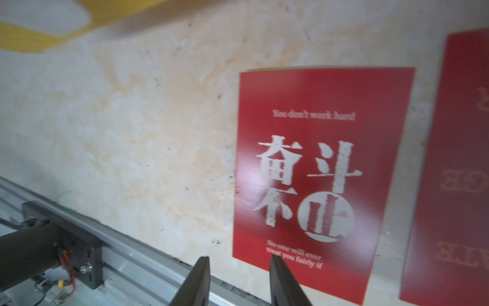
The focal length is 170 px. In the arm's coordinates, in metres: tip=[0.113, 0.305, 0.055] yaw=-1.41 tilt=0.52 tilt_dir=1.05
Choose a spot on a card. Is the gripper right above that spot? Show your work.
Card: at (321, 120)
Spot straight below the gripper: (264, 223)
Offset right in the picture ≈ 0.036 m
Offset up in the picture ≈ 0.071 m
Picture right, in the arm's axes = (cos(yaw), sin(yaw)) = (cos(-1.41), sin(-1.41)) = (0.160, -0.987)
Picture up, in the arm's axes = (-sin(yaw), cos(yaw)) = (0.987, 0.160)
Move = offset right × picture right + offset up × picture up = 0.036 × (0.160, -0.987) + 0.071 × (0.987, 0.160) = (0.076, -0.024) m
Target = tip + move = (0.113, 0.305) + (0.076, -0.024) = (0.189, 0.281) m
Length of the move = √(0.076² + (-0.024)²) = 0.080 m
Lined up (within 0.02 m)? 0.080 ≥ 0.02, so no
